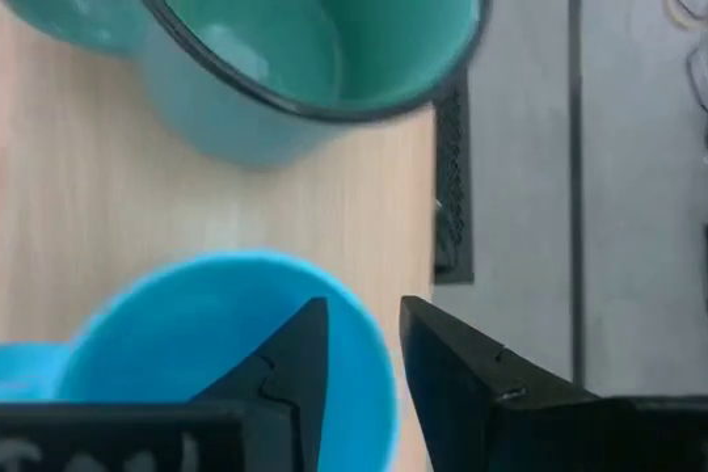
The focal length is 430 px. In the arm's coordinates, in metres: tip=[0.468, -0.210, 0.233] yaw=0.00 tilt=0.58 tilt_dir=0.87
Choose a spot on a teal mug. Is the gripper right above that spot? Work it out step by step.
Teal mug: pixel (270, 72)
Where the gripper would land: (266, 292)
Error right in the image ≈ 0.001 m
Error up in the image ≈ 0.105 m
Image right, in the arm's axes = (cos(yaw), sin(yaw)) = (cos(0.00), sin(0.00)) = (1.000, 0.000)
Image up, in the arm's axes = (-sin(yaw), cos(yaw)) = (0.000, 1.000)
Move = error right * image right + error up * image up = 0.001 * (1.000, 0.000) + 0.105 * (0.000, 1.000) = (0.001, 0.105) m
Goal = tip + move = (0.468, -0.210) + (0.001, 0.105) = (0.469, -0.105) m
Distance to move = sqrt(0.001^2 + 0.105^2) = 0.105 m
Lined up (within 0.02 m)? 0.105 >= 0.02, so no
